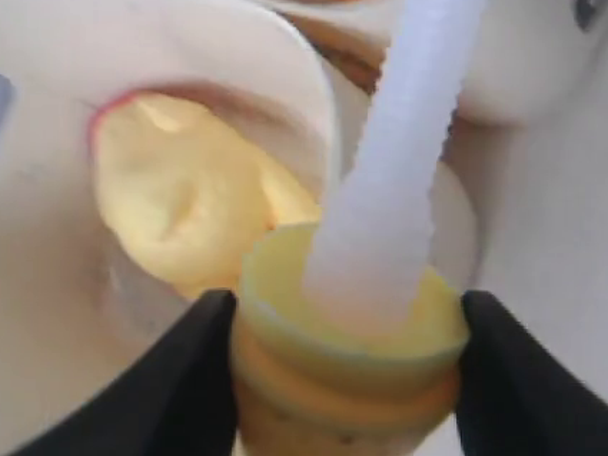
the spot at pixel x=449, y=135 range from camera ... 33.9 cm
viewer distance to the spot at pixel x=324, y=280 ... 10.3 cm
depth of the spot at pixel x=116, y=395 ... 8.6 cm
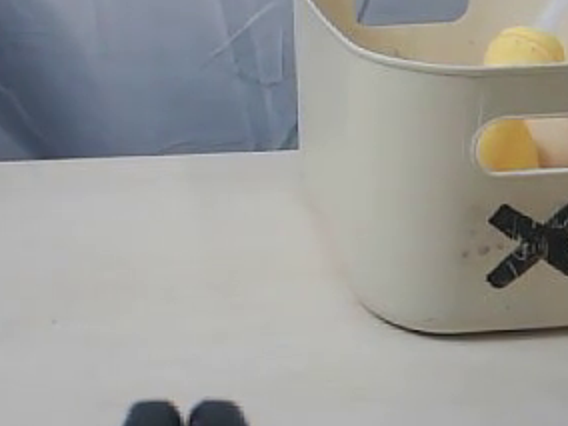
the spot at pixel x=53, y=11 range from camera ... 84.2 cm
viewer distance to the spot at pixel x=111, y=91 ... 87.5 cm
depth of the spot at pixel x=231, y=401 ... 45.1 cm
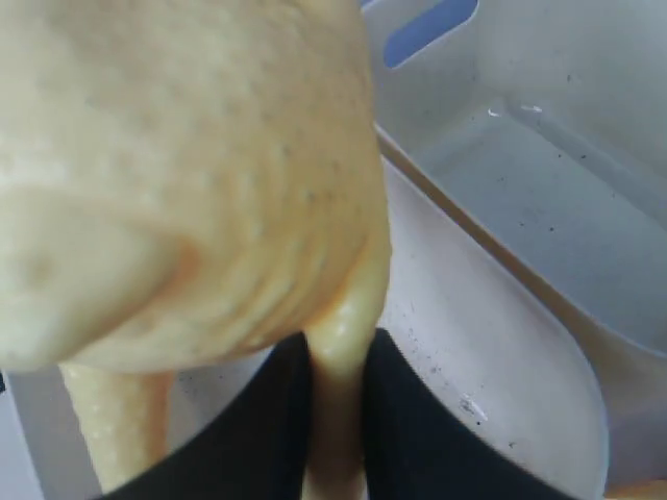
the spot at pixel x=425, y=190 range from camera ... 21.7 cm
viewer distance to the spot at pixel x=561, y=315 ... 17.9 cm
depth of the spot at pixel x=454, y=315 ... 24.8 cm
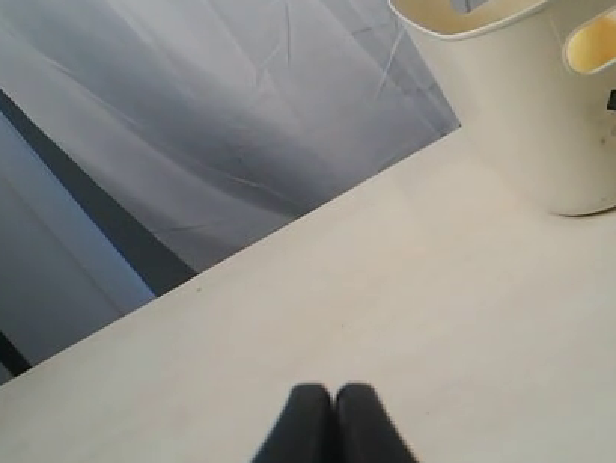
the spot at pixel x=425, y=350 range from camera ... 45.0 cm
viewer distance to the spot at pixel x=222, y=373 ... 55.8 cm
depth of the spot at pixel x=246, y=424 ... 48.8 cm
